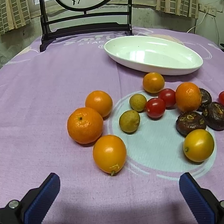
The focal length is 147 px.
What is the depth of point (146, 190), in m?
0.139
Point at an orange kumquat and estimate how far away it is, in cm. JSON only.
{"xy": [109, 153], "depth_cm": 13.6}
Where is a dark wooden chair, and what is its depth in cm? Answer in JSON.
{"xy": [85, 26], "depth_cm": 45.7}
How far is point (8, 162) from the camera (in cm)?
15.4
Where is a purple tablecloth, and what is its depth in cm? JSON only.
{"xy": [23, 113], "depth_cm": 21.2}
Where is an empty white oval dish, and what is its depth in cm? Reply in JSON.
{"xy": [154, 53], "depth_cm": 36.7}
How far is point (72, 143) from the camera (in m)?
0.177
